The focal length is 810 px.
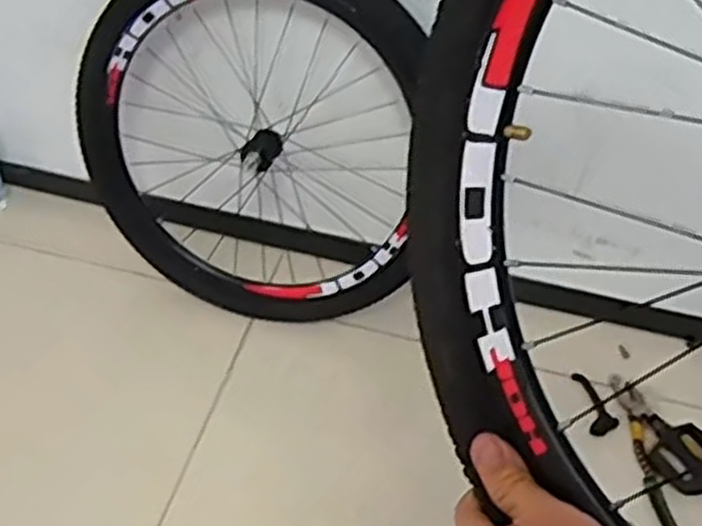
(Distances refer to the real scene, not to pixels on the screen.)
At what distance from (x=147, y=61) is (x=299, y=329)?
0.427m

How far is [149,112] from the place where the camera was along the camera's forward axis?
1094mm

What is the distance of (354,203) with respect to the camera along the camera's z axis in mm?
1099

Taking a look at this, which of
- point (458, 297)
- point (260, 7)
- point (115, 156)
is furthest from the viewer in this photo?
point (115, 156)

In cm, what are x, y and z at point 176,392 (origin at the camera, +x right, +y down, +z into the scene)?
(-24.8, 18.5, 115.0)

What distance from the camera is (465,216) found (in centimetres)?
44.0

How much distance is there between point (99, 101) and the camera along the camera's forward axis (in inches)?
42.44

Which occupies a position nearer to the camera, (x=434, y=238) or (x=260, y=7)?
(x=434, y=238)

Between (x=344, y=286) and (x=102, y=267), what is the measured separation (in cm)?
38.4

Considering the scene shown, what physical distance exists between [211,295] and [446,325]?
0.787 m

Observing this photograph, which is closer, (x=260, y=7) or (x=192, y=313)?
(x=260, y=7)

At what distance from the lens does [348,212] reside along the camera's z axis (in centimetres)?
110.8

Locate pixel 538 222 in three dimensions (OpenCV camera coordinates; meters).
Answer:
(0.270, -0.058, 1.164)

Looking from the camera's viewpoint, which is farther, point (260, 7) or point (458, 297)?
point (260, 7)

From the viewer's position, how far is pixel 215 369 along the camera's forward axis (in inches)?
45.51

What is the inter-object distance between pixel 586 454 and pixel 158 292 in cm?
65.0

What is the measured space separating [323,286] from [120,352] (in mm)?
317

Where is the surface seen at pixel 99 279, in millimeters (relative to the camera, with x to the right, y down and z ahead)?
(-384, 25, 1228)

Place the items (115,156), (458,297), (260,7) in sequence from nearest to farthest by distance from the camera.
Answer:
(458,297), (260,7), (115,156)

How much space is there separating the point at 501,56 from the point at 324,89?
652 mm

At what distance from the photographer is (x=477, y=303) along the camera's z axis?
1.460 feet

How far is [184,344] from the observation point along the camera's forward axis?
1.187 m

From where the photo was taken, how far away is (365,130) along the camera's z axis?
1060mm
